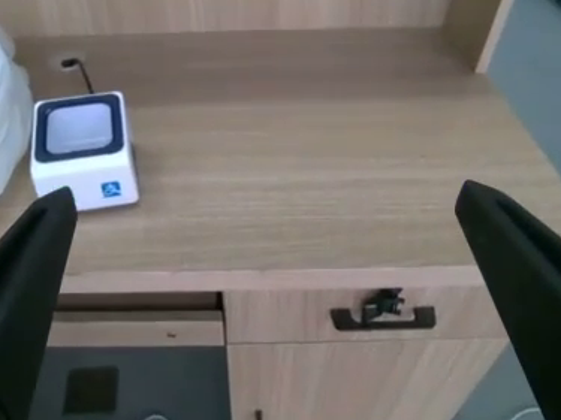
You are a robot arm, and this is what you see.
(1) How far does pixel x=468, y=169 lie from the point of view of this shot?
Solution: 0.561 m
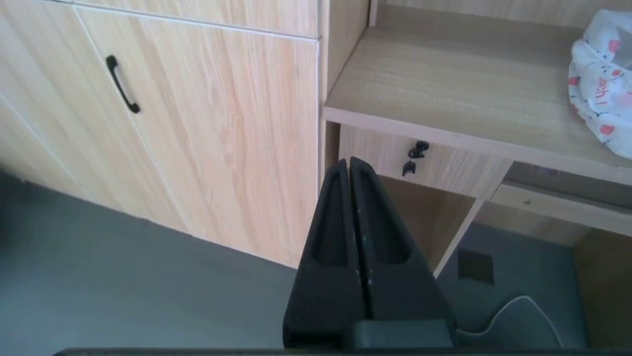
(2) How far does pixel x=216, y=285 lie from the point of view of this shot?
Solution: 0.952 m
